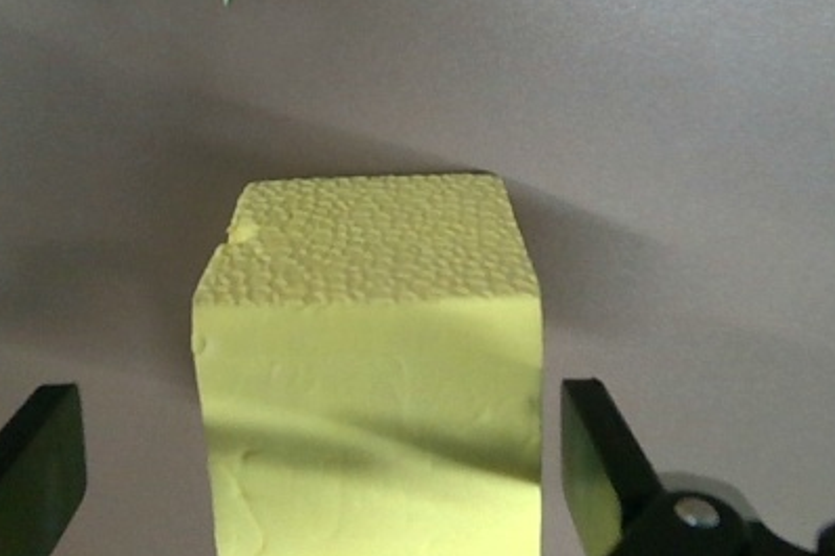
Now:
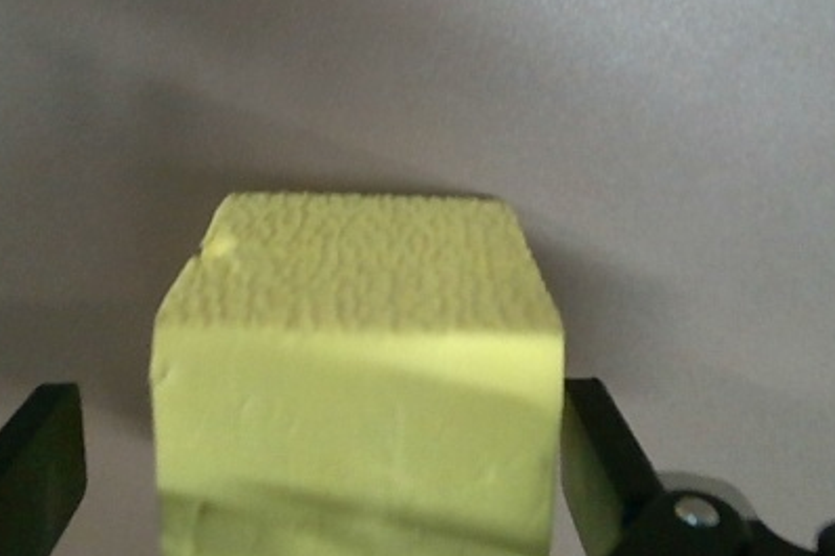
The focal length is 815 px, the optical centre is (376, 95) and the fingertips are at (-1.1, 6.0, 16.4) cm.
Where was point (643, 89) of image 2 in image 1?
[616, 66]
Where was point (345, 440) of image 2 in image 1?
[360, 394]
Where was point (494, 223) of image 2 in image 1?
[485, 196]
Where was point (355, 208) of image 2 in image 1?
[362, 189]
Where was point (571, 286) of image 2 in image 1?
[561, 246]
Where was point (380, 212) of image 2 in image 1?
[384, 192]
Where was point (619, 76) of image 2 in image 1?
[594, 56]
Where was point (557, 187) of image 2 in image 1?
[542, 158]
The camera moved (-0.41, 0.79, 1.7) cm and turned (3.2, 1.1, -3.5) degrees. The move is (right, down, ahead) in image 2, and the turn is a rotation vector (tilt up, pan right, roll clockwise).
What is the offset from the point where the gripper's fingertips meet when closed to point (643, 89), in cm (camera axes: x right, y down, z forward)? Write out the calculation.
In image 1: (616, 66)
Lens distortion: small
With the camera's turn undone = (616, 66) rotated by (-3.2, -1.1, 3.5) degrees = (599, 126)
Parallax in x = 599 - 643 = -44 px
Pixels from centre = 599 - 376 = 223 px
Depth = (focal length * move right - pixels from centre * move ahead) / parallax = (815 * (-0.41) - 223 * 1.7) / (-44) = (-334.15 - 379.1) / (-44) = -713.25 / (-44) = 16.2 cm
Right of the camera = (x - centre x) * depth / focal length = (643 - 376) * 16.2 / 815 = 5.3 cm
Down from the camera = (y - centre y) * depth / focal length = (89 - 95) * 16.2 / 815 = -0.1 cm
Offset = (right, down, depth) - fingertips = (5.3, -0.1, 16.2) - (-1.1, 6.0, 16.4) = (6.4, -6.1, -0.2) cm
Between the fingers? no
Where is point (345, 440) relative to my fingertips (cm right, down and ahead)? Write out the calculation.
In image 1: (360, 394)
Lens distortion: small
With the camera's turn undone = (360, 394) rotated by (-3.2, -1.1, 3.5) degrees = (324, 445)
Parallax in x = 324 - 345 = -21 px
Pixels from centre = 324 - 376 = -52 px
Depth = (focal length * move right - pixels from centre * move ahead) / parallax = (815 * (-0.41) - (-52) * 1.7) / (-21) = (-334.15 - (-88.4)) / (-21) = -245.75 / (-21) = 11.7 cm
Right of the camera = (x - centre x) * depth / focal length = (345 - 376) * 11.7 / 815 = -0.4 cm
Down from the camera = (y - centre y) * depth / focal length = (440 - 95) * 11.7 / 815 = 5.0 cm
Offset = (right, down, depth) - fingertips = (-0.4, 5.0, 11.7) - (-1.1, 6.0, 16.4) = (0.7, -1.0, -4.7) cm
Between the fingers? maybe
